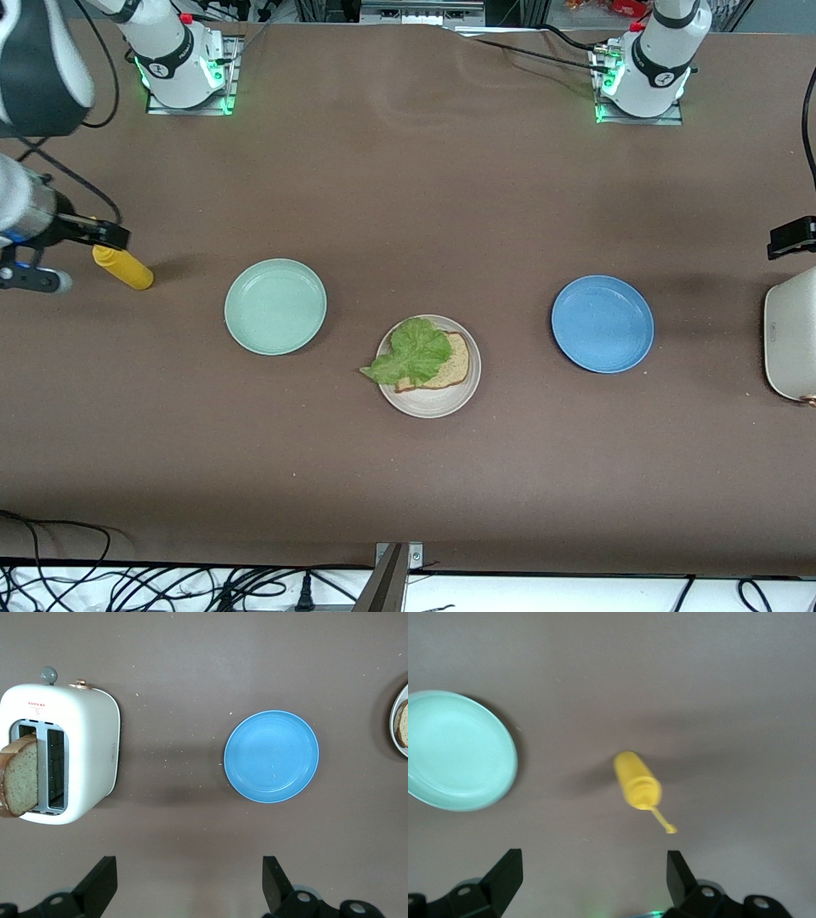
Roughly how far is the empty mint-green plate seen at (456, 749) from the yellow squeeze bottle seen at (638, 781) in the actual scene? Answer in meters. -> About 0.311 m.
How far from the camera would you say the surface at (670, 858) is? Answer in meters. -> 0.141 m or so.
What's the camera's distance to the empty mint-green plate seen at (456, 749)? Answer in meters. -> 0.412 m from the camera.
